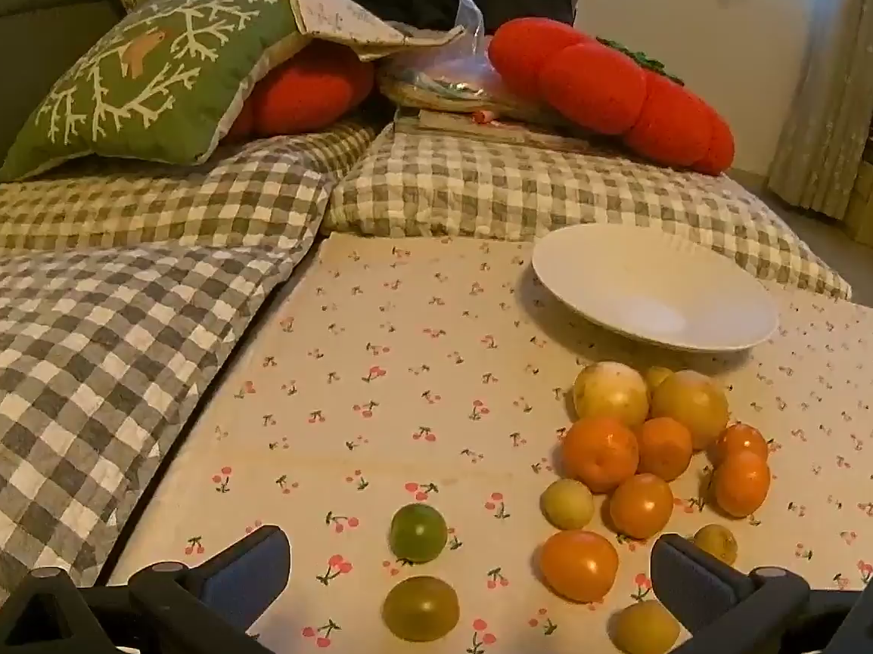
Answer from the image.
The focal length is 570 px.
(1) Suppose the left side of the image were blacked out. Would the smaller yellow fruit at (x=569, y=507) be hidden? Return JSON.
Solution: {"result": "no"}
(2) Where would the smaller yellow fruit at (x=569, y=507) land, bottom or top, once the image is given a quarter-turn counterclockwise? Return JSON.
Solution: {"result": "top"}
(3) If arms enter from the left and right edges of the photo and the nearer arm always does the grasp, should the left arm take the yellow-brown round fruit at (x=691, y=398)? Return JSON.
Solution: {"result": "no"}
